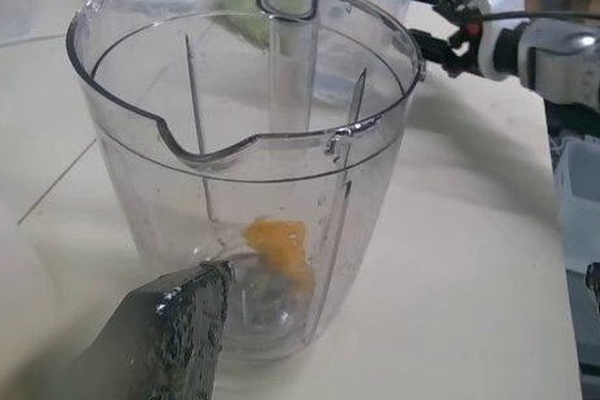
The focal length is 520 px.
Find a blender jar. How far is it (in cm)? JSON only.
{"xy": [241, 167], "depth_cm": 15.4}
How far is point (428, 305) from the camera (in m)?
0.344
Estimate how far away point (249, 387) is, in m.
0.287
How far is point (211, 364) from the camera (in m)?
0.085
